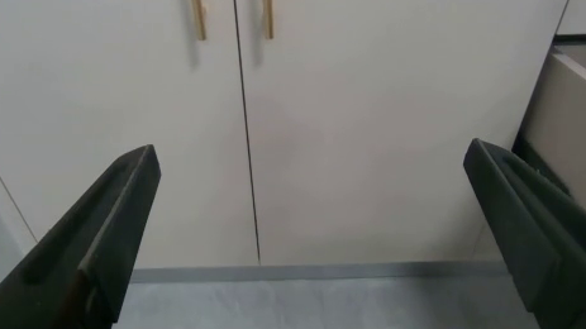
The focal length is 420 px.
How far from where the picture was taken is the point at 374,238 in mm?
766

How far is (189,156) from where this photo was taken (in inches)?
25.09

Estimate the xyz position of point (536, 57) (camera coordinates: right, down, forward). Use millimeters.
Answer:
(325, -143, 561)

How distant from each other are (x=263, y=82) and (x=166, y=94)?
13.6 cm

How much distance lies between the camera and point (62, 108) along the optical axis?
22.80 inches

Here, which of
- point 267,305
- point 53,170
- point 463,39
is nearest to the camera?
point 463,39

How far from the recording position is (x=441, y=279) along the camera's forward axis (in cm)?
88.9

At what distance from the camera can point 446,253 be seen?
795mm

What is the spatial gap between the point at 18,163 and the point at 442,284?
2.709ft

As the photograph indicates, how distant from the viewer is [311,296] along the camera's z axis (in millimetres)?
855

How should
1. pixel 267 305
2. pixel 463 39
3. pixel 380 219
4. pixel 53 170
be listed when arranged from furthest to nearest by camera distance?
pixel 267 305 → pixel 380 219 → pixel 53 170 → pixel 463 39

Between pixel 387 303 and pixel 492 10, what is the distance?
1.898ft

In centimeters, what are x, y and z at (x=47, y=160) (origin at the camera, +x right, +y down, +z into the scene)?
(-37.8, -0.7, 63.0)

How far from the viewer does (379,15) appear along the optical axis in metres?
0.519

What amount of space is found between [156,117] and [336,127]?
0.854 feet

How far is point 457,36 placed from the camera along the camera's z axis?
1.768 feet

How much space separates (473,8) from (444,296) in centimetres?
58.5

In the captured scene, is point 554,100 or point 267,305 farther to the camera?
point 267,305

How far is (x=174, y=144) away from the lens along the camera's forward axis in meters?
0.623

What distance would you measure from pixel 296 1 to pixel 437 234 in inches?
19.33

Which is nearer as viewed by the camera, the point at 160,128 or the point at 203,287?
the point at 160,128

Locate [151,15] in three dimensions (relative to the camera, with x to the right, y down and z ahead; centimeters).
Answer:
(-17.3, -18.2, 50.8)
